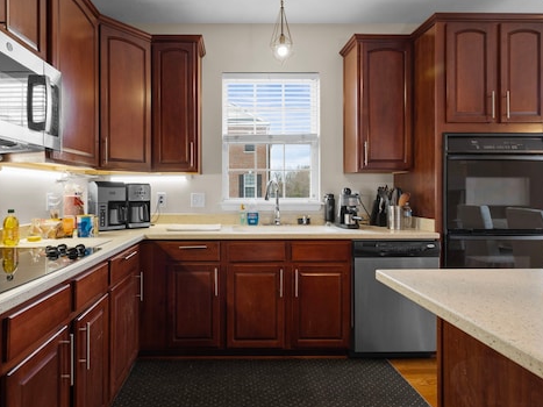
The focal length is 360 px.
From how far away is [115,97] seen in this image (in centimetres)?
244

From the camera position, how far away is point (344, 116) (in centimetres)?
323

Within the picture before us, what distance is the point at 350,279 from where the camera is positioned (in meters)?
2.62

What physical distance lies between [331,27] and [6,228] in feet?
9.57

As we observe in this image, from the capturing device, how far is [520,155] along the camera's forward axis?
269 cm

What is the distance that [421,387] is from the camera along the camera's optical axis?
2337mm

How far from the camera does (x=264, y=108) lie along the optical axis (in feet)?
10.6

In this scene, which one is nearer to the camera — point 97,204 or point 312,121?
point 97,204

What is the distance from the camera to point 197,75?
2759mm

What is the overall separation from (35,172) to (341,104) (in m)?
2.46

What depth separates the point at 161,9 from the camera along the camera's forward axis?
2787 millimetres

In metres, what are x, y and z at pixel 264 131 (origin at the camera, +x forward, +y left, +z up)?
(3.26, 0.07, 0.65)

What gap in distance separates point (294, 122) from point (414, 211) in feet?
4.03

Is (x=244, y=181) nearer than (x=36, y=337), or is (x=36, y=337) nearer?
(x=36, y=337)

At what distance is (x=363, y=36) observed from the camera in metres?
2.86

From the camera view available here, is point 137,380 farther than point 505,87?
No

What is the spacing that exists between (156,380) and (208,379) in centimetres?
32

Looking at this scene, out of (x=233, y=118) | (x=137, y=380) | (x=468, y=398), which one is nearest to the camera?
(x=468, y=398)

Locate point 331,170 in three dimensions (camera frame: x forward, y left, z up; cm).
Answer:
(326, -52, 29)

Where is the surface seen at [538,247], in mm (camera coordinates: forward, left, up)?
(2711, -1805, -290)

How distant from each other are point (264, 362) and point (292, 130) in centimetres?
190

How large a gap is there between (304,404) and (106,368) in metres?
1.08

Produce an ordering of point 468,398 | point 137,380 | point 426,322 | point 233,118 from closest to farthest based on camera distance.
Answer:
point 468,398 < point 137,380 < point 426,322 < point 233,118
